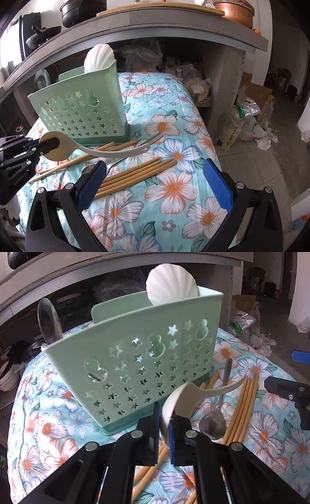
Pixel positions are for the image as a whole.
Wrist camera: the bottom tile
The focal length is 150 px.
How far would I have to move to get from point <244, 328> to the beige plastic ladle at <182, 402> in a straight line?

83.3 centimeters

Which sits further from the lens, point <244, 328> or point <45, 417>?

point <244, 328>

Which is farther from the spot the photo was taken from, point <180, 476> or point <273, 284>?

point <273, 284>

